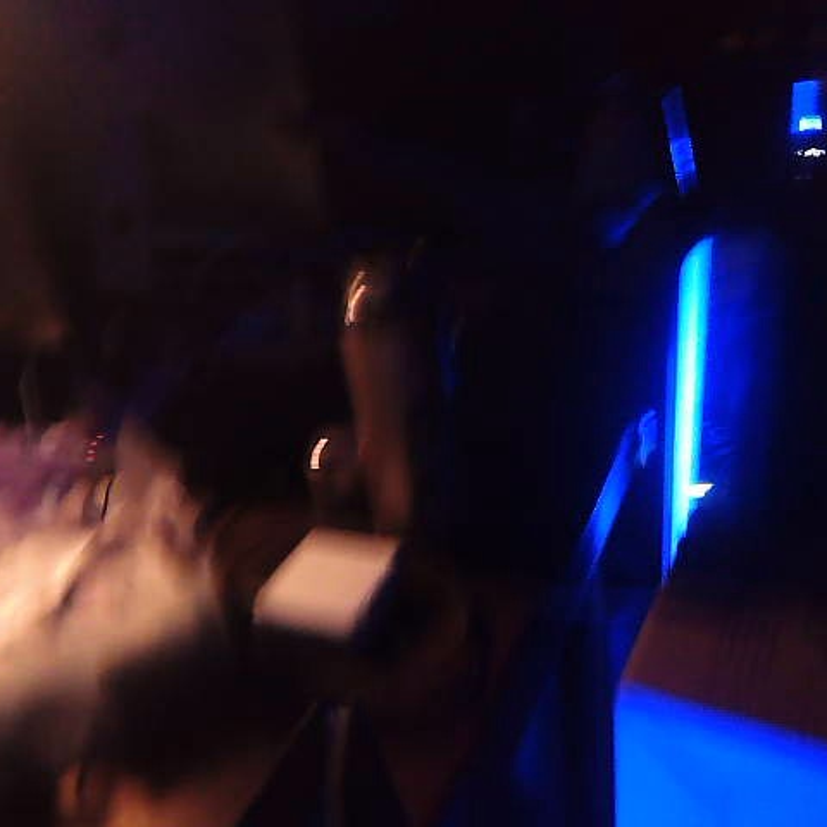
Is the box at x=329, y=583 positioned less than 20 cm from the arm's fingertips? Nope
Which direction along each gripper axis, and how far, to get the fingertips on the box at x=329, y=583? Left 5.2 cm, then down 29.5 cm, then forward 32.8 cm
